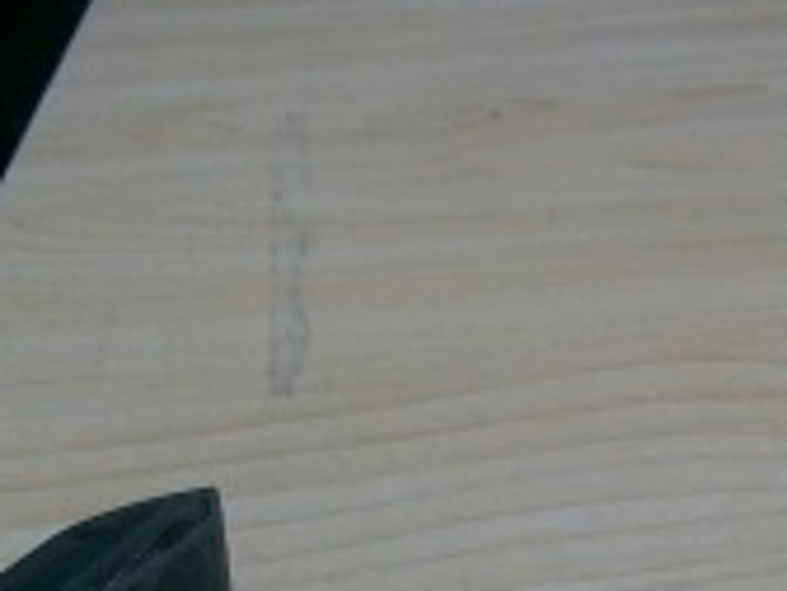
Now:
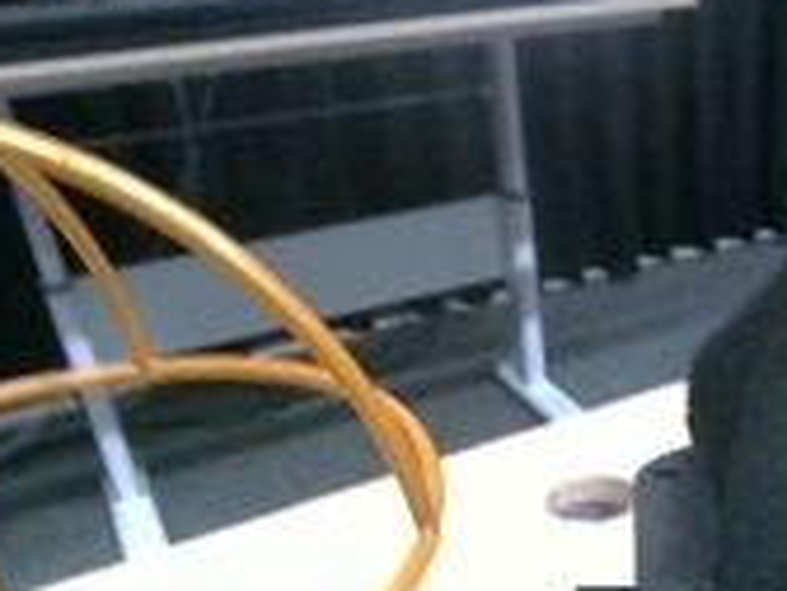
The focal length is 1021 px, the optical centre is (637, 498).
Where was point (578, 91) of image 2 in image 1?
out of view
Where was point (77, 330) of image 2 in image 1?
out of view
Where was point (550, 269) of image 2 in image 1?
out of view
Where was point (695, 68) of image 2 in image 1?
out of view
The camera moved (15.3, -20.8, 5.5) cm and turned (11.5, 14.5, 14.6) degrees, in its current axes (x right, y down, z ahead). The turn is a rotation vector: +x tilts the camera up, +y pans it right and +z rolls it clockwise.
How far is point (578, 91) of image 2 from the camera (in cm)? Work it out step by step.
Match in image 1: out of view, so can't triangulate
Depth ≈ 227.4 cm
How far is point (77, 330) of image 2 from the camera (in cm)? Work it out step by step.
Match in image 1: out of view, so can't triangulate
Depth ≈ 152.3 cm
